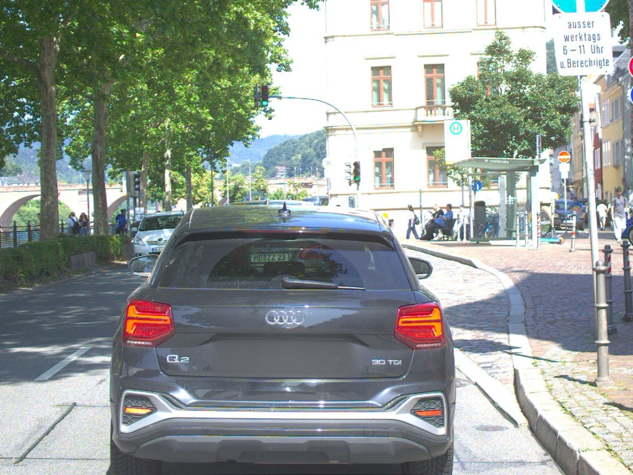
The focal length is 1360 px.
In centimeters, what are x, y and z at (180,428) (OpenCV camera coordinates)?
(-64, 89, 635)

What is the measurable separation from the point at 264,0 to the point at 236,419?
33.3m

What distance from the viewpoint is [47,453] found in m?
8.19

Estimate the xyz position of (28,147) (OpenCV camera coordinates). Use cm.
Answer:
(-1023, -319, 4808)

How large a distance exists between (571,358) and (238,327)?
6.63 m

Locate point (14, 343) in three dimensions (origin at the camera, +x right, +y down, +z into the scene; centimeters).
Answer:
(-349, 121, 1562)

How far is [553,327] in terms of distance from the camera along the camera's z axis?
15.0m

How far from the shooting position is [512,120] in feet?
139

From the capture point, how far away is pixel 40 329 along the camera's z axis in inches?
686

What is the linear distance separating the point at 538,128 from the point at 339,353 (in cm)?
3762

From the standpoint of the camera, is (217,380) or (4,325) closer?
(217,380)

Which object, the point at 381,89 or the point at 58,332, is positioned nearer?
the point at 58,332

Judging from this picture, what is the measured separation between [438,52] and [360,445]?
207ft

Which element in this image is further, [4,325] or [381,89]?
[381,89]

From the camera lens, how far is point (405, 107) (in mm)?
68768

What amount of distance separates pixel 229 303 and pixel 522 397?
4.67m

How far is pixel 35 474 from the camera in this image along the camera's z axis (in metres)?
7.62

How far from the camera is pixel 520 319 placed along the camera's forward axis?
1647cm

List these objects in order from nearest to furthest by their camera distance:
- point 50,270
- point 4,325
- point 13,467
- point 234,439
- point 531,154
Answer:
point 234,439 < point 13,467 < point 4,325 < point 50,270 < point 531,154

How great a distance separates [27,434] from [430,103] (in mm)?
60832

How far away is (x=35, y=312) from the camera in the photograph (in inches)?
829

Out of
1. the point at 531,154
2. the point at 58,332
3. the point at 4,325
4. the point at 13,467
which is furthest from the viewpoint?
the point at 531,154

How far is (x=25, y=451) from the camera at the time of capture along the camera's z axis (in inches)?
325
